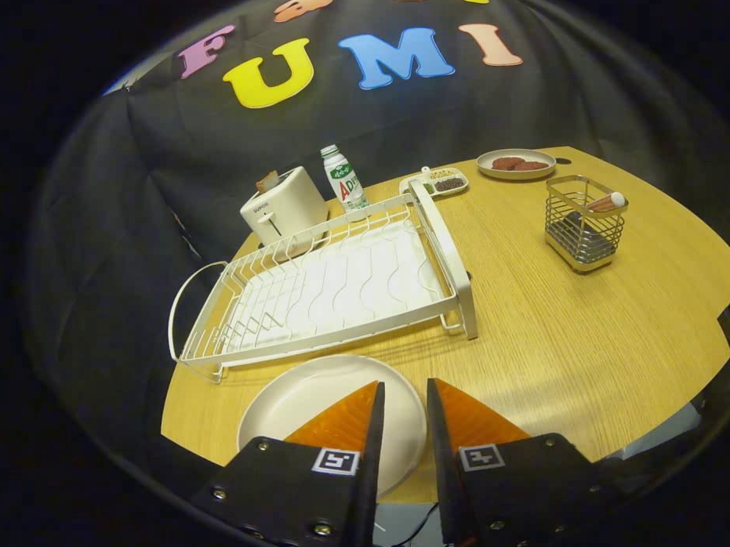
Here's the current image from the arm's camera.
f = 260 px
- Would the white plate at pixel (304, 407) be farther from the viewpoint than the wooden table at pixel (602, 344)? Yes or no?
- yes
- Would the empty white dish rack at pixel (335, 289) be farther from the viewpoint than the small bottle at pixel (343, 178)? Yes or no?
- no
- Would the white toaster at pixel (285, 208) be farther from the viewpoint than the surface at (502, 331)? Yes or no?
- yes
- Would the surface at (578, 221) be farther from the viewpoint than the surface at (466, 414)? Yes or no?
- yes
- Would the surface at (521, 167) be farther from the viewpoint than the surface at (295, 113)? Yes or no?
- no
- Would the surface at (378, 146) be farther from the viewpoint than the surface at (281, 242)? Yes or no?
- yes
